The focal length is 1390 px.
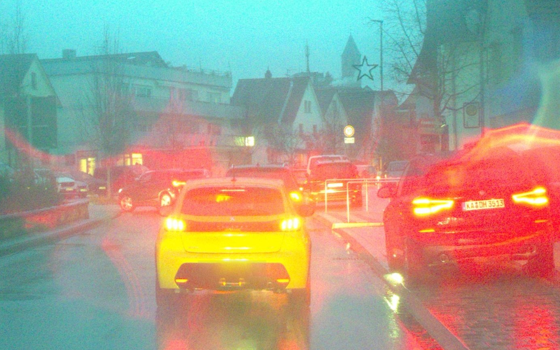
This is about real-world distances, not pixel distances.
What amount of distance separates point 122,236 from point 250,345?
5.76 feet

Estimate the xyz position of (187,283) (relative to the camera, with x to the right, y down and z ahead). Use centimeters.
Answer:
(-97, 113, 1455)

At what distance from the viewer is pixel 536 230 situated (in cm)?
1708

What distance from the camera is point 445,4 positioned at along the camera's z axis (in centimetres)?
2245

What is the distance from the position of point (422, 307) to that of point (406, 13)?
27.0 ft

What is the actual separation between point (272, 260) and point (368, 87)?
6333 cm

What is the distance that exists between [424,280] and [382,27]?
5.42 metres

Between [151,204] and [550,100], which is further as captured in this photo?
[550,100]

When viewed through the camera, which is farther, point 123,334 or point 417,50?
point 417,50

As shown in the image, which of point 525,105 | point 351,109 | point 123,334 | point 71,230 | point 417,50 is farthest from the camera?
point 351,109

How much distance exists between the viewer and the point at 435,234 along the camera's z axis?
675 inches

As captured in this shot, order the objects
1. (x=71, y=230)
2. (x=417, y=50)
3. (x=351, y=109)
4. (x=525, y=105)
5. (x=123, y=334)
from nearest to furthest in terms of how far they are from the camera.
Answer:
(x=123, y=334) → (x=417, y=50) → (x=71, y=230) → (x=525, y=105) → (x=351, y=109)

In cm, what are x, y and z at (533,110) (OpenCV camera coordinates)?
(680, -173, 3750)

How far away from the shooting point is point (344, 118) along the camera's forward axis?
77.6 metres

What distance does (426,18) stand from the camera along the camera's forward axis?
22.9 m

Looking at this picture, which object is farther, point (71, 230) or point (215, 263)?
point (71, 230)

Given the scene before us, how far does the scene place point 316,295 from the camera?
1464 cm

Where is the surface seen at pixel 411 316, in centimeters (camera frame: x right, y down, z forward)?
(139, 149, 1473)

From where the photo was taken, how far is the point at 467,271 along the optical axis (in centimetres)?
1907

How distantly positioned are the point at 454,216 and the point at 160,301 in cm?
437

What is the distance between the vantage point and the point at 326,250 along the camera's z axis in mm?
14578

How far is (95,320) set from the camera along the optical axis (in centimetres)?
1381

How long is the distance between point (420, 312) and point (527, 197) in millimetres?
2973
